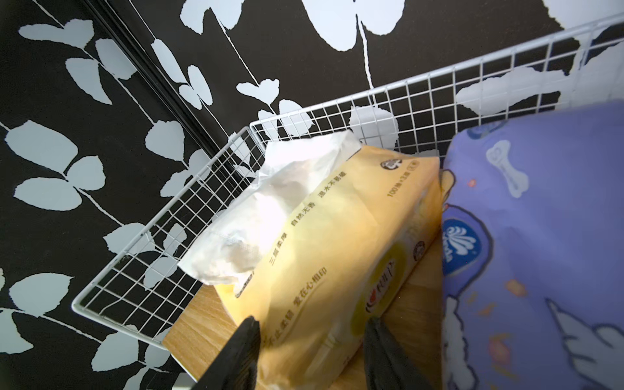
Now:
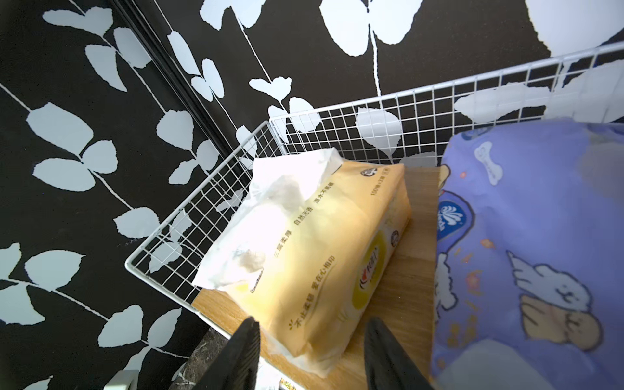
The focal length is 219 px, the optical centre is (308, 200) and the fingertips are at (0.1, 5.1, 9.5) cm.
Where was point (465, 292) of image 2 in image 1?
[488, 368]
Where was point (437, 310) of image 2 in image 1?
[449, 387]
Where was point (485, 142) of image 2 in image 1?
[500, 140]
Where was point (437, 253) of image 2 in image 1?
[445, 295]
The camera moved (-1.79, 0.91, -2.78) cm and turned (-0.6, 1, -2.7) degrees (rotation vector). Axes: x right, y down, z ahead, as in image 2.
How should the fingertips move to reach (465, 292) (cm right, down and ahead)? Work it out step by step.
Match in image 1: (488, 368)
Lens distortion: small
Corrected for the turn = (488, 368) rotated by (0.6, -1, 2.7) degrees = (472, 370)
Disparity in y = 370 − 292 = 78 px
Pixels from centre = 370 − 200 = 170 px
Depth = (focal length × move down − pixels from centre × move ahead) / disparity = (219 × 0.91 − 170 × (-2.78)) / 78 = (199.29 − (-472.6)) / 78 = 671.89 / 78 = 8.6 cm
Right of the camera ≈ 6.2 cm
Down from the camera ≈ 3.4 cm
Offset = (right, down, depth) − fingertips = (6.2, 3.4, 8.6) − (0.1, 5.1, 9.5) = (6.1, -1.7, -0.9) cm
If I closed now, would that point be between the fingertips? no
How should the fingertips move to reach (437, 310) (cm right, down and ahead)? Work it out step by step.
Match in image 1: (449, 387)
Lens distortion: small
Corrected for the turn = (449, 387) rotated by (0.6, -1, 2.7) degrees = (434, 387)
Disparity in y = 387 − 310 = 77 px
Pixels from centre = 387 − 200 = 187 px
Depth = (focal length × move down − pixels from centre × move ahead) / disparity = (219 × 0.91 − 187 × (-2.78)) / 77 = (199.29 − (-519.86)) / 77 = 719.15 / 77 = 9.3 cm
Right of the camera ≈ 5.5 cm
Down from the camera ≈ 4.4 cm
Offset = (right, down, depth) − fingertips = (5.5, 4.4, 9.3) − (0.1, 5.1, 9.5) = (5.4, -0.7, -0.2) cm
If I closed now, would that point be between the fingertips? no
